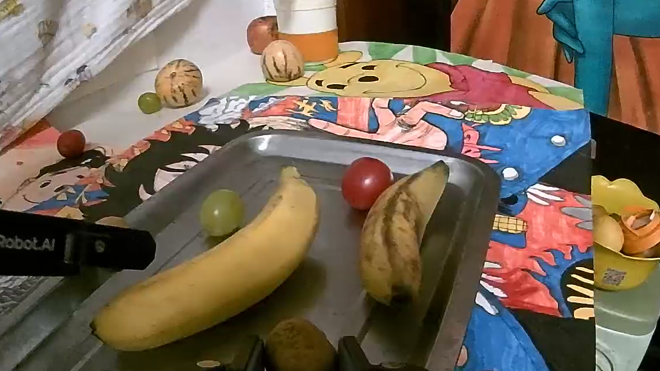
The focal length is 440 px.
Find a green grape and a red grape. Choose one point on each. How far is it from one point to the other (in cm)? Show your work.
Green grape: pixel (222, 212), depth ≈ 24.5 cm
Red grape: pixel (366, 183), depth ≈ 24.8 cm
Gap across the image ≈ 8.4 cm
Depth gap = 24.8 − 24.5 = 0.3 cm
Total distance = √(gap across the image² + depth gap²) = √(8.4² + 0.3²) = 8.4 cm
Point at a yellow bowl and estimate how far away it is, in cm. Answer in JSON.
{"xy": [629, 226], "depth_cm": 47.0}
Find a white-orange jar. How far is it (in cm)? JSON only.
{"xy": [306, 19], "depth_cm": 49.0}
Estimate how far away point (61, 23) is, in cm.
36.9
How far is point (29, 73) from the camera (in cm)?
35.5
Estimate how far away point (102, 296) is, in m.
0.219
